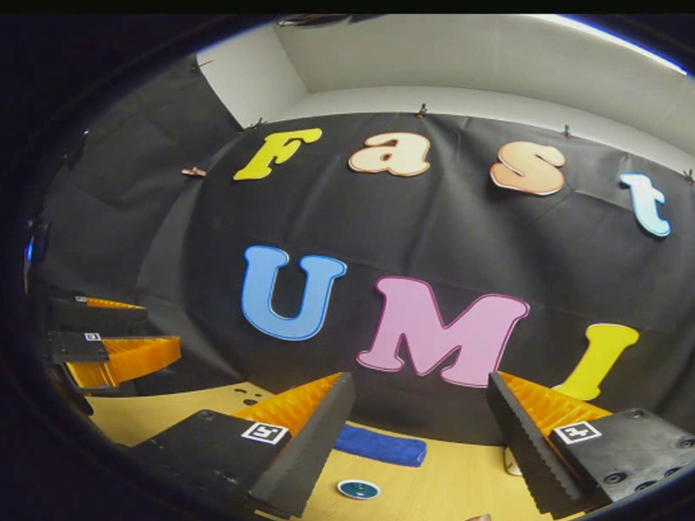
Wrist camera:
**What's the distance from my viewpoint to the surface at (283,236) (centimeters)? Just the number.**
90.0

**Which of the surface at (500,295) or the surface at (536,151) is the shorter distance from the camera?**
surface at (500,295)

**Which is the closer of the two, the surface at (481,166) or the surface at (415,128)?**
surface at (481,166)

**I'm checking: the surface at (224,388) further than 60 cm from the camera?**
Yes

